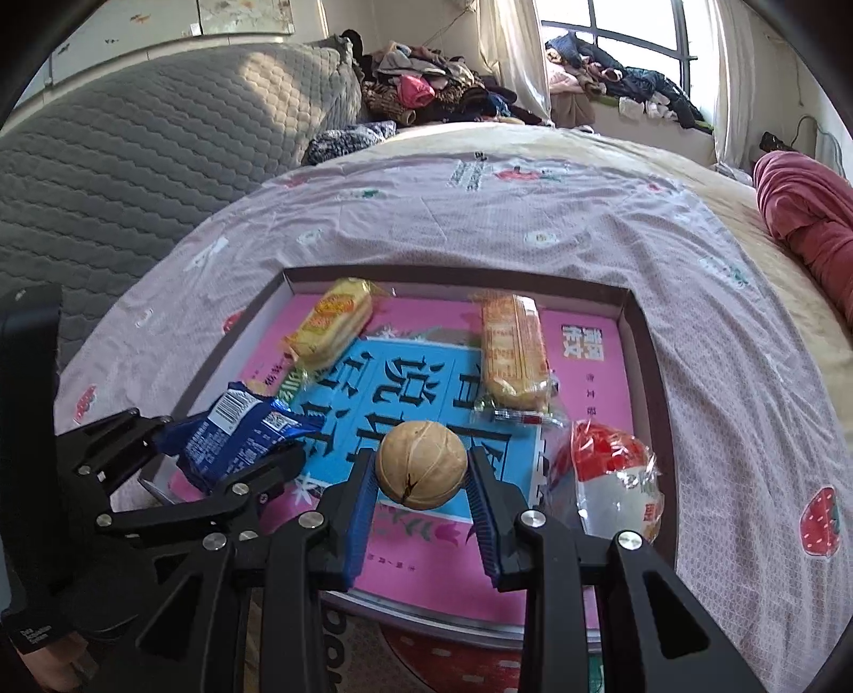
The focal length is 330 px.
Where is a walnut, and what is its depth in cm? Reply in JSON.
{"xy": [420, 464], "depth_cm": 10.3}
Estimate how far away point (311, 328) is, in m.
0.223
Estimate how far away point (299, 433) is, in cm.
15.2
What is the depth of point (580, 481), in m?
0.108
